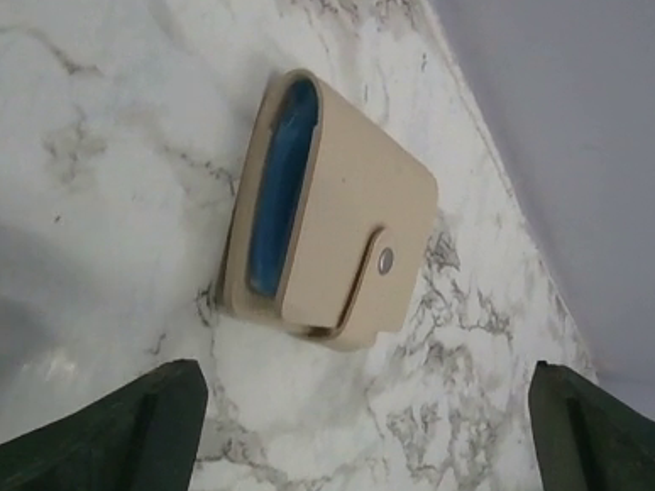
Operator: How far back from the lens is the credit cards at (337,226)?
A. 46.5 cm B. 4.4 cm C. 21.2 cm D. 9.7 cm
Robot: C.
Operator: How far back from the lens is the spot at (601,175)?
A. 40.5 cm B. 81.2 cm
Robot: A.
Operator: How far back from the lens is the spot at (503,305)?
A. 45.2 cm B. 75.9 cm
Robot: A.
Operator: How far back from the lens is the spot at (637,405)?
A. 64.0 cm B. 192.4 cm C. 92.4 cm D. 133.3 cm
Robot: C.
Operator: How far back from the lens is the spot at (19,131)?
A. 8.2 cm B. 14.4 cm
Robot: B.
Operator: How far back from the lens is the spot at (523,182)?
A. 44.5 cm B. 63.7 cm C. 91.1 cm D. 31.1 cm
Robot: A.
